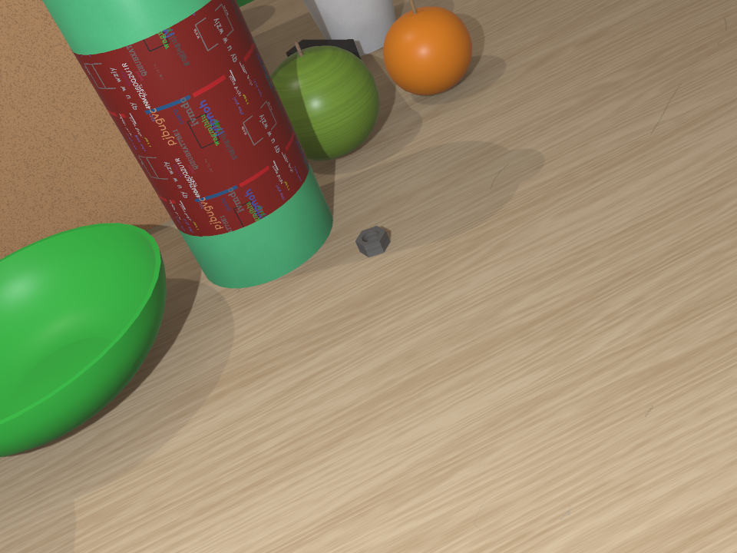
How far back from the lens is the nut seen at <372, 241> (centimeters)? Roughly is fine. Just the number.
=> 47
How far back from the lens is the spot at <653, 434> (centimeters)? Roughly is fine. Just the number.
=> 32
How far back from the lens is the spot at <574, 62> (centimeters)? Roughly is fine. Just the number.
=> 57
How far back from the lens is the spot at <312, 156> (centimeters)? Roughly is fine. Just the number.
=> 56
